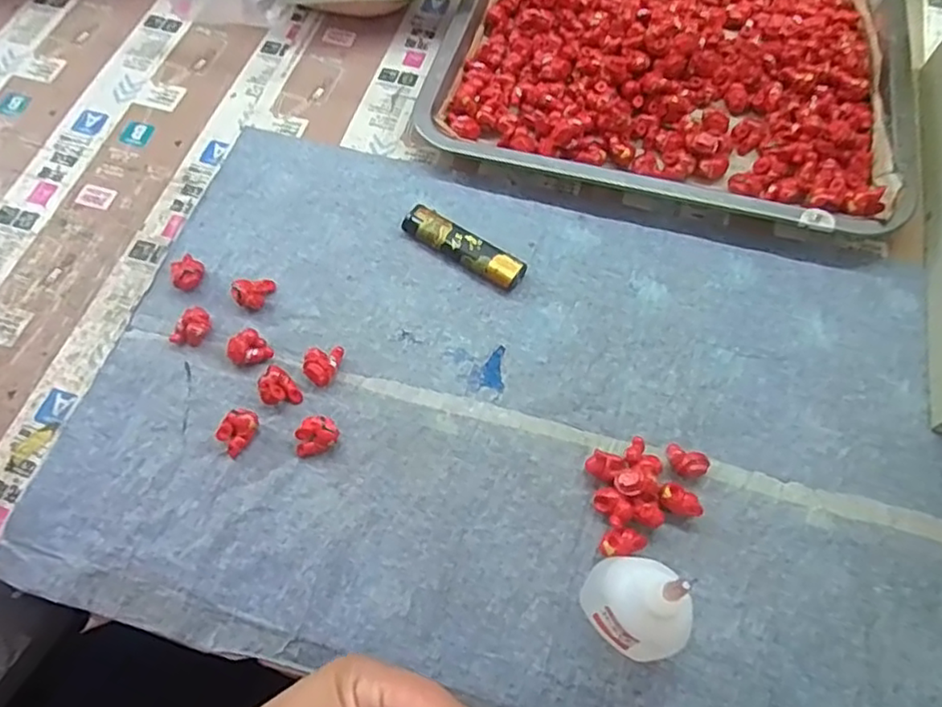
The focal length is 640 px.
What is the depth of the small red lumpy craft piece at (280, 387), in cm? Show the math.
Opposite edges: (258, 393), (302, 393)
Real size ≈ 2.3 cm
Size in pixels = 302 - 258 = 44 px
Depth = focal length × real size / size in pixels = 640 × 2.3 / 44 = 33.5 cm
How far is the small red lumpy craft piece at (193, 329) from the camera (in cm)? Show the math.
Opposite edges: (200, 307), (182, 345)
Real size ≈ 2.4 cm
Size in pixels = √((200 - 182)² + (345 - 307)²) = 42 px
Depth = focal length × real size / size in pixels = 640 × 2.4 / 42 = 36.6 cm
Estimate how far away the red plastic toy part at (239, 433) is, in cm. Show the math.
Opposite edges: (255, 413), (226, 451)
Real size ≈ 2.5 cm
Size in pixels = √((255 - 226)² + (451 - 413)²) = 48 px
Depth = focal length × real size / size in pixels = 640 × 2.5 / 48 = 33.3 cm
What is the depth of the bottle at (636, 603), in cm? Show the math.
Opposite edges: (579, 603), (693, 603)
Real size ≈ 4.7 cm
Size in pixels = 693 - 579 = 114 px
Depth = focal length × real size / size in pixels = 640 × 4.7 / 114 = 26.4 cm
